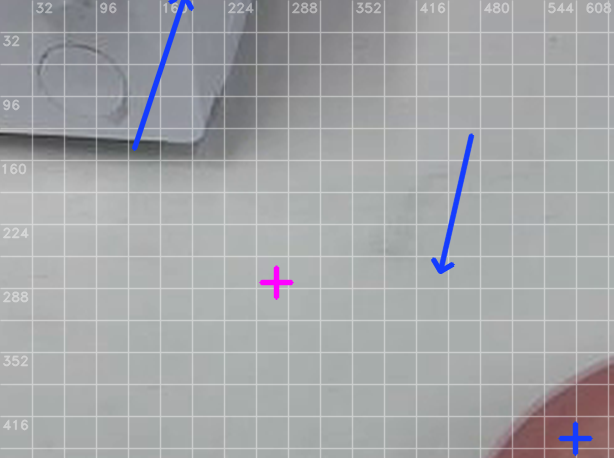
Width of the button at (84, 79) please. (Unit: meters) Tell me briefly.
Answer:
Roughly 0.037 metres.
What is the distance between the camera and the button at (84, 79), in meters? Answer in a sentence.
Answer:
I'd estimate 0.505 metres.
